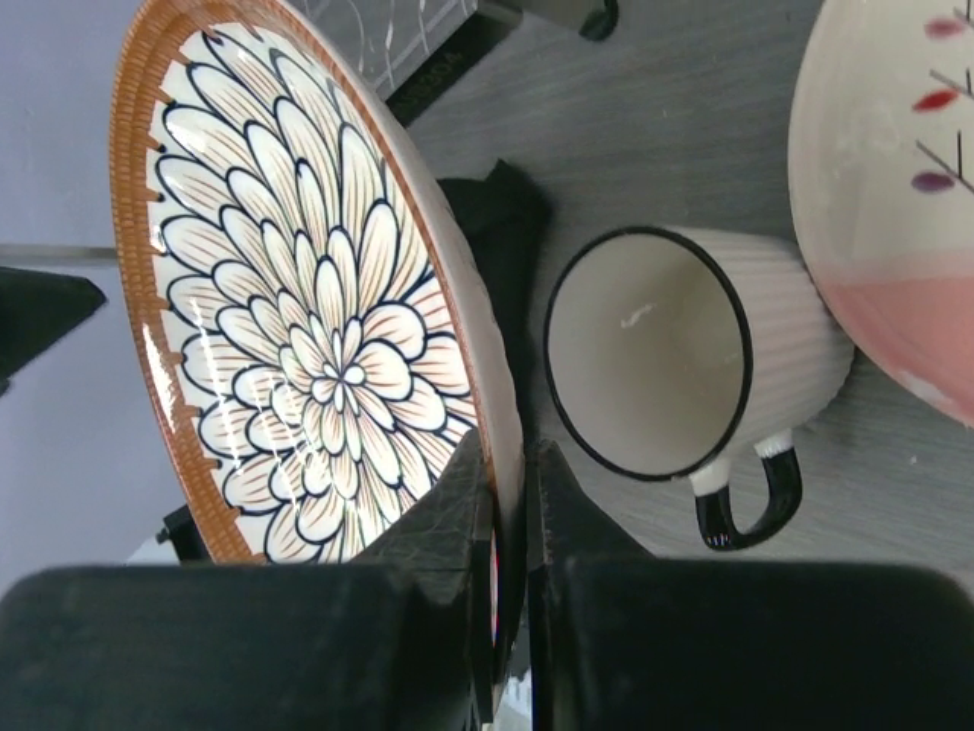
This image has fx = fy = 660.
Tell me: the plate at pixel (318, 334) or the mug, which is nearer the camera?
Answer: the plate
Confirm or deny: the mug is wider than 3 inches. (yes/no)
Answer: yes
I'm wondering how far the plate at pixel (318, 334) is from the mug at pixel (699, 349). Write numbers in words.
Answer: seven inches
